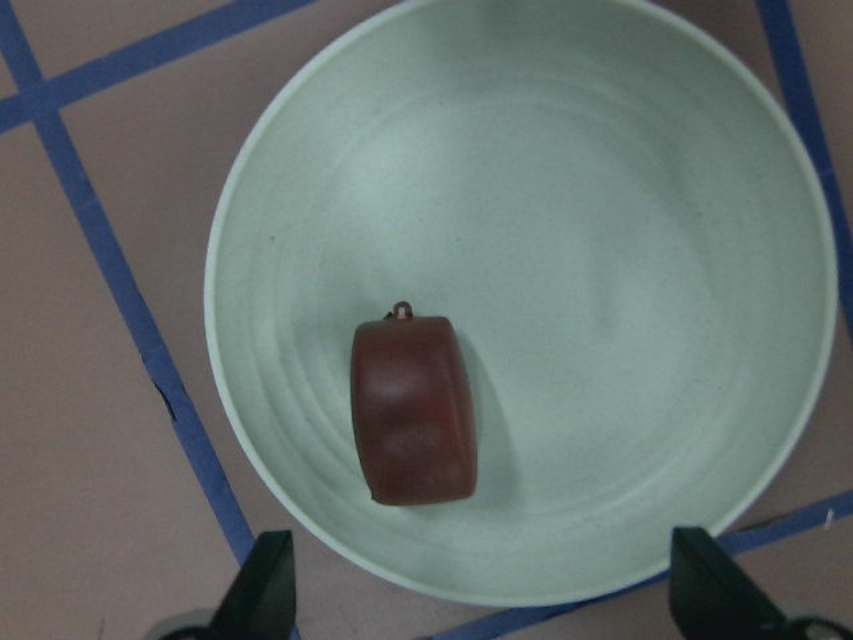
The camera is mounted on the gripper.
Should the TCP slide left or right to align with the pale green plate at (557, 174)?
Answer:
right
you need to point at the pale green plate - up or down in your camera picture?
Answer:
up
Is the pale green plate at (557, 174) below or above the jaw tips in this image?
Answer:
above
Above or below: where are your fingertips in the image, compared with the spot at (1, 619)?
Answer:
above
